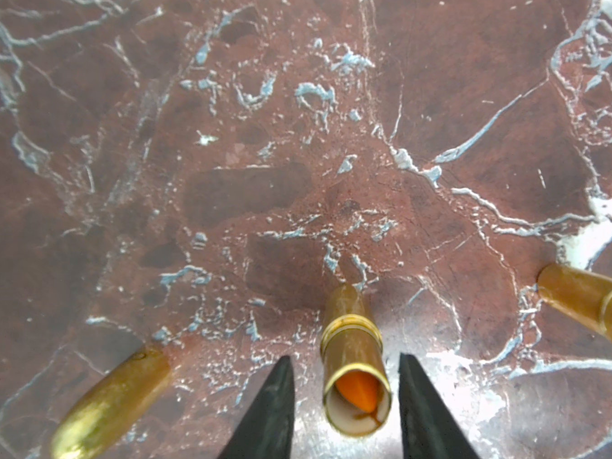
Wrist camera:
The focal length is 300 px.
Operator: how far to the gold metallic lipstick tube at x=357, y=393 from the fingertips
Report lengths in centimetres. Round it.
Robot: About 2 cm
